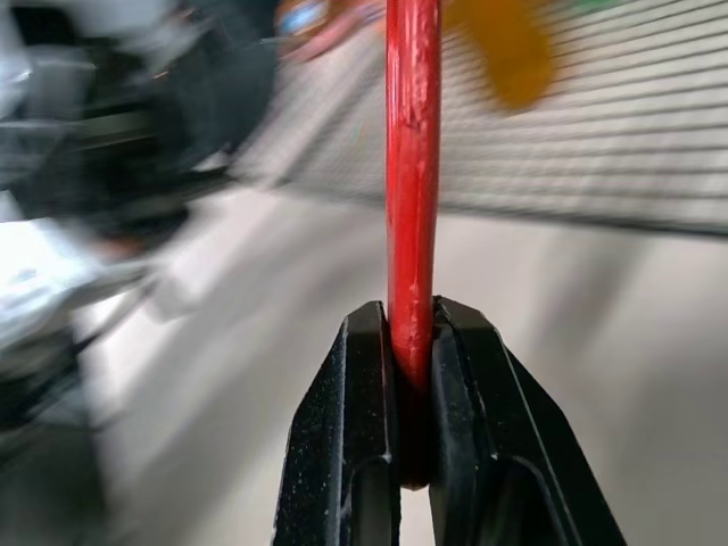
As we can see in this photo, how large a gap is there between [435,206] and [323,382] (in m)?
0.032

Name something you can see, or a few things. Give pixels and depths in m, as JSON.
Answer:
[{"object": "slim handle tight", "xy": [411, 375], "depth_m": 0.073}]

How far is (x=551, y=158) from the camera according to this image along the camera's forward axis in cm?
22.4

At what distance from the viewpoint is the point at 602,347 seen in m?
0.150

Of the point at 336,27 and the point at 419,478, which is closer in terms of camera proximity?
the point at 419,478

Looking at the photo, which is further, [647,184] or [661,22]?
[661,22]

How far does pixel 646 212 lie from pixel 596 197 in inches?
0.92

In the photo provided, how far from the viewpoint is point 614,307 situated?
156mm

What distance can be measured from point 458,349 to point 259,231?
1.091 ft

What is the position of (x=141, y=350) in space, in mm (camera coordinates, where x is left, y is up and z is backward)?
(186, -67, -381)

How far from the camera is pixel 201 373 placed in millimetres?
305

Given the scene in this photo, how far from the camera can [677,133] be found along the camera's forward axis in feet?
0.606

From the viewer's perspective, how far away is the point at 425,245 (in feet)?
0.229

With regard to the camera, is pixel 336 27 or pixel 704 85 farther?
pixel 336 27

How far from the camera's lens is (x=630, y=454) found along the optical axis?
126 millimetres

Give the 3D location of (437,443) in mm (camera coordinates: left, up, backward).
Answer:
(-12, -25, -67)

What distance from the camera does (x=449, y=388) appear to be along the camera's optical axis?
67mm

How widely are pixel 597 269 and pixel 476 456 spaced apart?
0.448 ft
